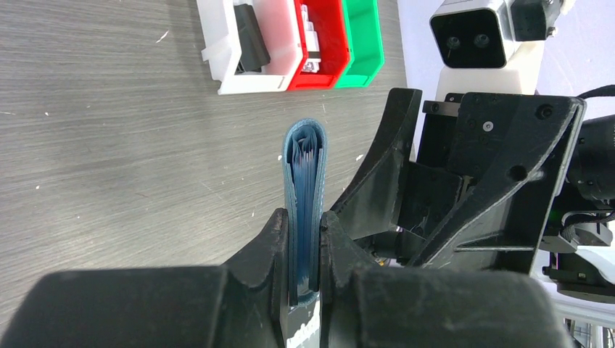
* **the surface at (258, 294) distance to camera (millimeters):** 54
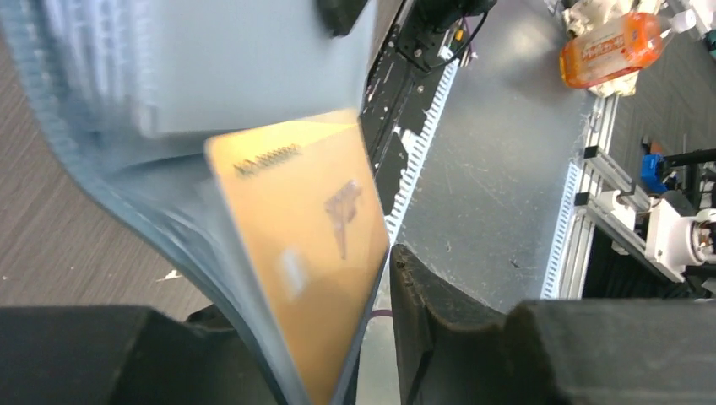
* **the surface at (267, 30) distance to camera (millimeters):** 75
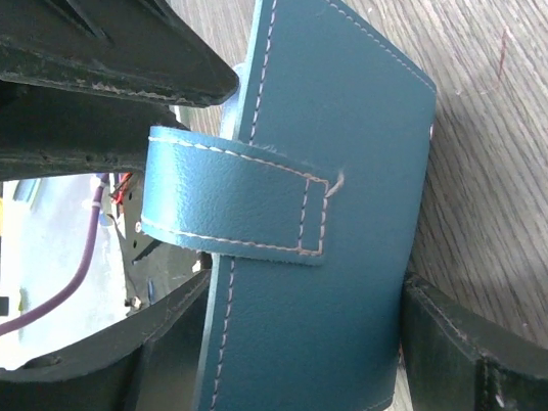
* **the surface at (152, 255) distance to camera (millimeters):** 318
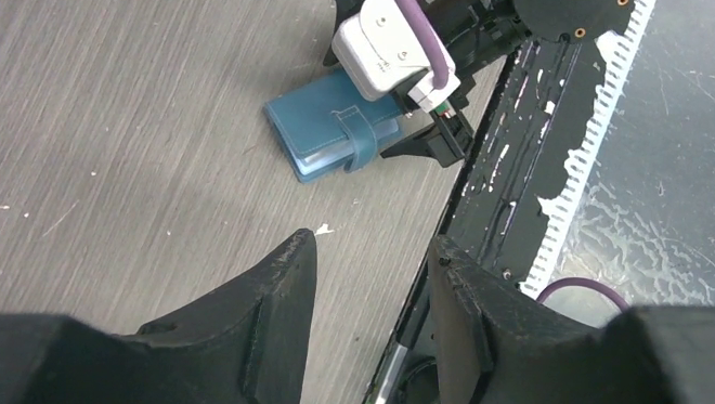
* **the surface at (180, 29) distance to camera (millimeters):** 380
